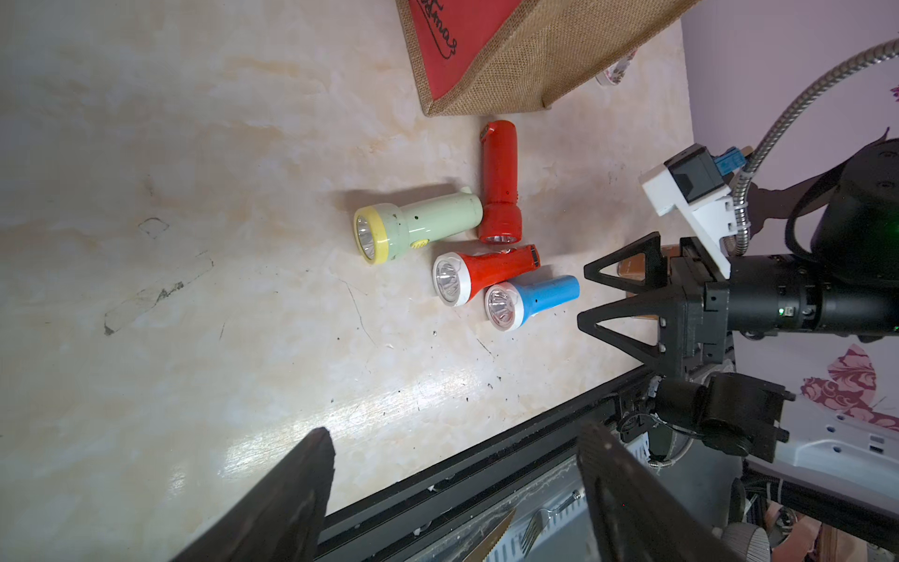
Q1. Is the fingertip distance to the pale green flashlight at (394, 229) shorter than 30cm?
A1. Yes.

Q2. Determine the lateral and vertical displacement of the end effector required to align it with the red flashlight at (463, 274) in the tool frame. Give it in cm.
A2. right: 1.0 / down: 4.0

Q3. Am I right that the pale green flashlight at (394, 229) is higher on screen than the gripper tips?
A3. Yes.

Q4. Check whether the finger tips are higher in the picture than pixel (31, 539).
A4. Yes.

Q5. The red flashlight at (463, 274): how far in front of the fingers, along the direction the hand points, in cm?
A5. 18.4

